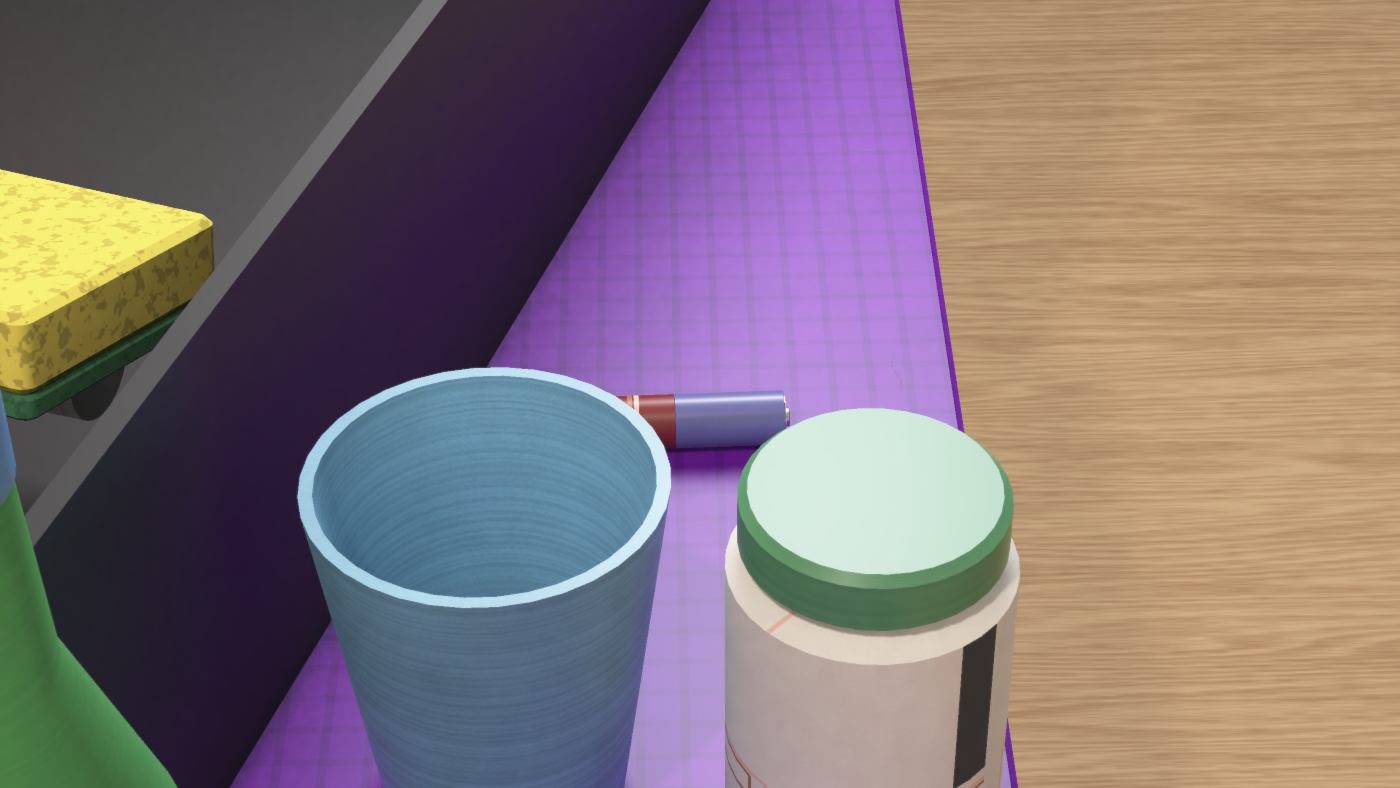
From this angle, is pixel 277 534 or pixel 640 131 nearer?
pixel 277 534

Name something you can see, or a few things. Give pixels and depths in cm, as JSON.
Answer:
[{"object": "jar", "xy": [869, 608], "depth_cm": 53.8}]

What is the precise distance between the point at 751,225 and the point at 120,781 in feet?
1.372

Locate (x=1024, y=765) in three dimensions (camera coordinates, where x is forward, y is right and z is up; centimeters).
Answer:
(180.2, 21.2, -24.3)

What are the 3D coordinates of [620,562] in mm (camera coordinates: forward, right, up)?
(558, -16, -34)

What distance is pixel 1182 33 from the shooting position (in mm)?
2526

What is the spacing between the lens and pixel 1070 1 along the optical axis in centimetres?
257.2

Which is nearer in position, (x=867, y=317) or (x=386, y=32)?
(x=867, y=317)

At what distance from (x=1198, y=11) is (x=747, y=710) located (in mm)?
2079

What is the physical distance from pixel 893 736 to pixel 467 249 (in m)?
0.222

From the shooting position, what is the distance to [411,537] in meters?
0.620

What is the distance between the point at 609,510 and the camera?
2.003ft

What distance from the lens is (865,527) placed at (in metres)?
0.546

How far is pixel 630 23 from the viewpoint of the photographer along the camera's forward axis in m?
0.828

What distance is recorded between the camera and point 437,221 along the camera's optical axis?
0.697m

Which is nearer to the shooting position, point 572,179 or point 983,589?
point 983,589

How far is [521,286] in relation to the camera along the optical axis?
0.773 meters

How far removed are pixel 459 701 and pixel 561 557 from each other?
0.066 meters
